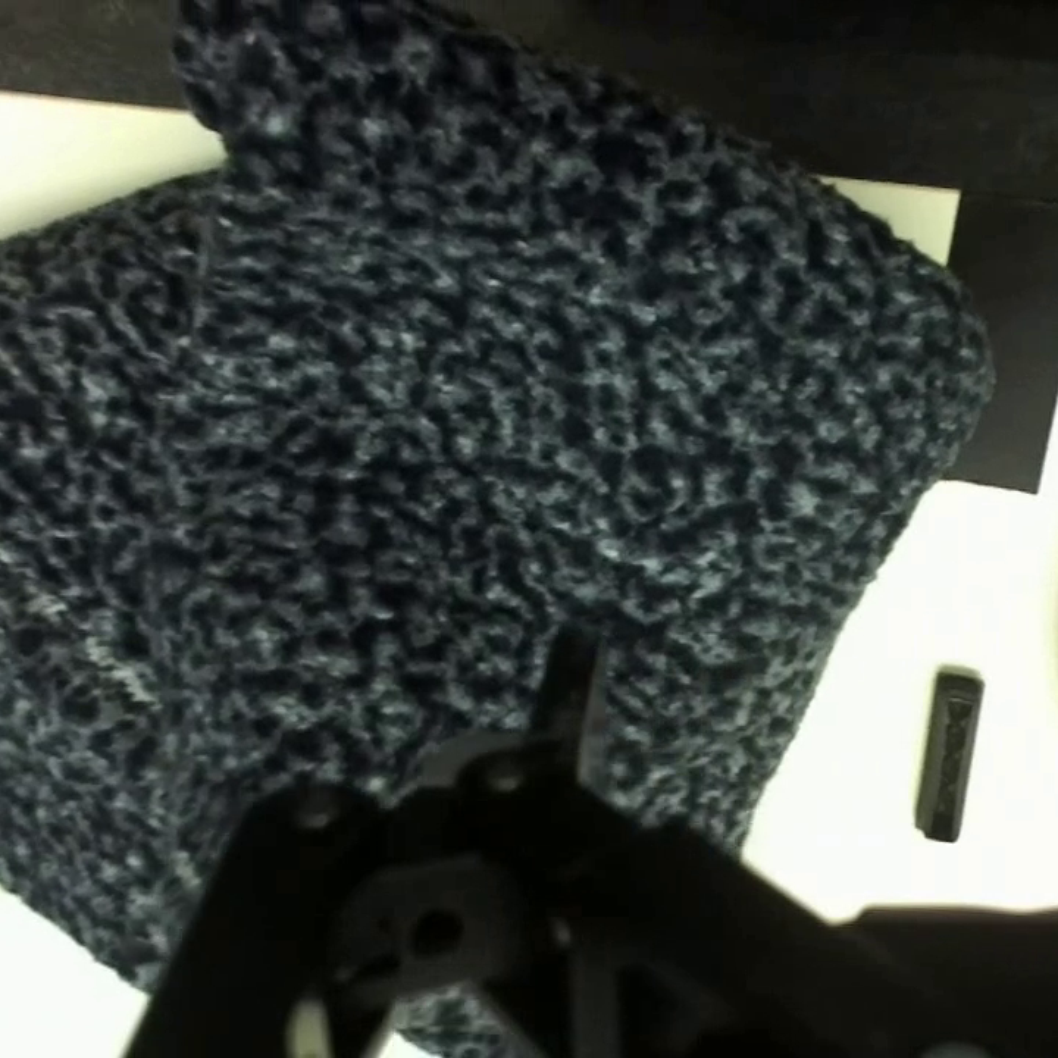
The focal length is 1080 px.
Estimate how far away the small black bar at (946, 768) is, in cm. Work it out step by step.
True span ≈ 7.0 cm
Opposite edges: (936, 840), (961, 670)
Apparent span = √((961 − 936)² + (840 − 670)²) = 172 px
Distance = focal length × true span / apparent span = 1080 × 7.0 / 172 = 44.0 cm
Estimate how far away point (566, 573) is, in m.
0.308
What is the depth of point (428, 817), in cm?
11.5
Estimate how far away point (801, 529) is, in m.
0.303
